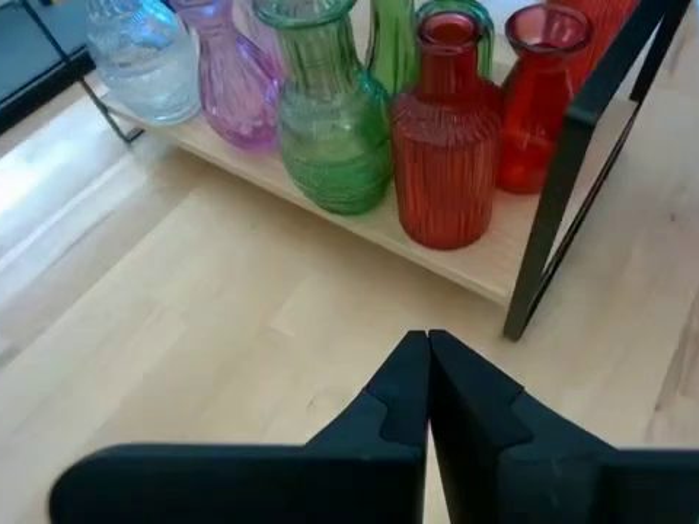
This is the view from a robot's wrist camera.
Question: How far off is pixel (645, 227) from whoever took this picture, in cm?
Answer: 32.9 cm

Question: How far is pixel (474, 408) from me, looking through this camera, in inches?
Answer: 2.7 in

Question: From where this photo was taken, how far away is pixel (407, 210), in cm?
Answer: 28.2 cm

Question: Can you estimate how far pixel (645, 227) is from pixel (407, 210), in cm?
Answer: 18.8 cm

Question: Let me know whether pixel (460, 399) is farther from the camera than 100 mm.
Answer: no

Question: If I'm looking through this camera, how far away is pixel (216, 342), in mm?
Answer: 330 mm

